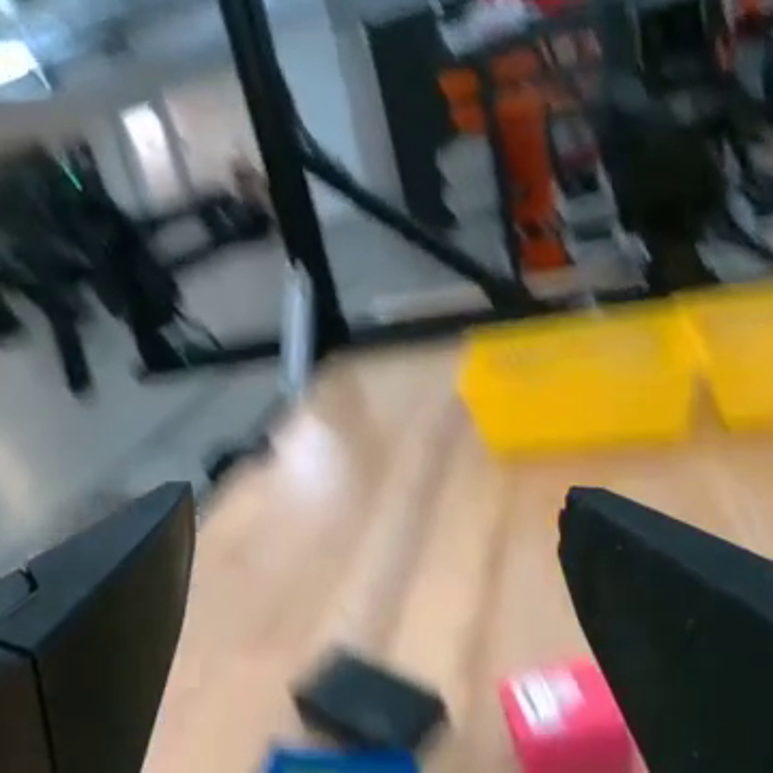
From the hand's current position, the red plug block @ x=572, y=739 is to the right.
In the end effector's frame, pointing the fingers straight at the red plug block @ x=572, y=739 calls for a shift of 8.0 centimetres to the right and 14.0 centimetres down.
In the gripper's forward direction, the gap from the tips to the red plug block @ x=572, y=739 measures 8.4 centimetres.
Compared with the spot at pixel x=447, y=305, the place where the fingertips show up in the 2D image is lower.
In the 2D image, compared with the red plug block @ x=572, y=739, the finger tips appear higher.
